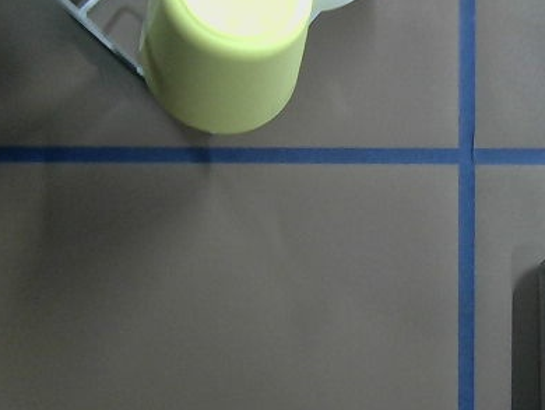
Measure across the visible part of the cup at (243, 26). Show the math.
Physical span ≈ 6.0 cm
Endpoints: (149, 7), (305, 39)
Span in pixels = √((305 - 149)² + (39 - 7)²) = 159 px
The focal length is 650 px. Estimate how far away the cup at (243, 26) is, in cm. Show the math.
Depth = focal length × physical span / span in pixels = 650 × 6.0 / 159 = 24.5 cm
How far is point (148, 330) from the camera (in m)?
0.39
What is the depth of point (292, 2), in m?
0.24
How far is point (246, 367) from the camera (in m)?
0.39
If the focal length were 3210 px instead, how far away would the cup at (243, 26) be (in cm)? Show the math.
Depth = focal length × physical span / span in pixels = 3210 × 6.0 / 159 = 121.1 cm
